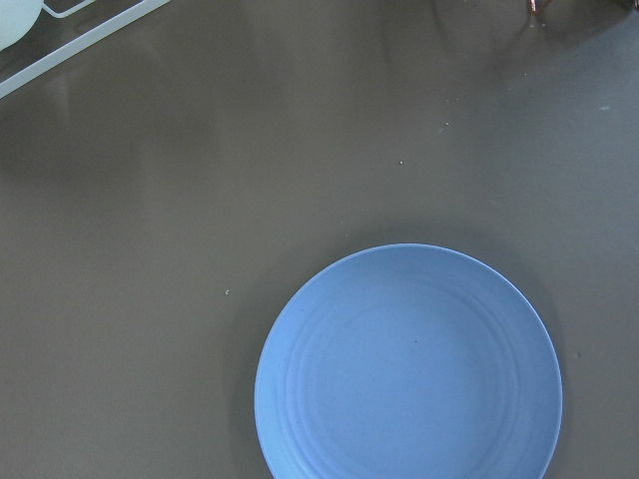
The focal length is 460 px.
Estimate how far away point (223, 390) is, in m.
0.362
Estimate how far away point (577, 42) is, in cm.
38.5
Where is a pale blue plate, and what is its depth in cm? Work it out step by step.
Location: (409, 366)
Edges: (260, 361), (557, 361)
Span in the image = 557 - 260 = 297 px
Actual span ≈ 22.5 cm
Distance = focal length · actual span / span in the image = 460 · 22.5 / 297 = 34.8 cm
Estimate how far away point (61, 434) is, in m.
0.357
